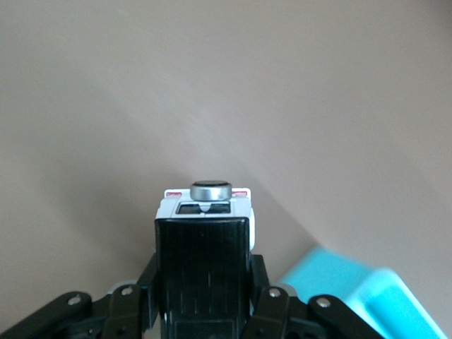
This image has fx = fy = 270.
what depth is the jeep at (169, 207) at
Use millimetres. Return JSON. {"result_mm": 129}
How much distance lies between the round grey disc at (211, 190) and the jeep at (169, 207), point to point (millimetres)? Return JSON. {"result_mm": 21}
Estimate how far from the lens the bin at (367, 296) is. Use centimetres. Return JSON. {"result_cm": 20.0}
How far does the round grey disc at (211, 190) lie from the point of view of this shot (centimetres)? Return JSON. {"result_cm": 13.1}
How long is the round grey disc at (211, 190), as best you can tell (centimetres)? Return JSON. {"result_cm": 2.0}
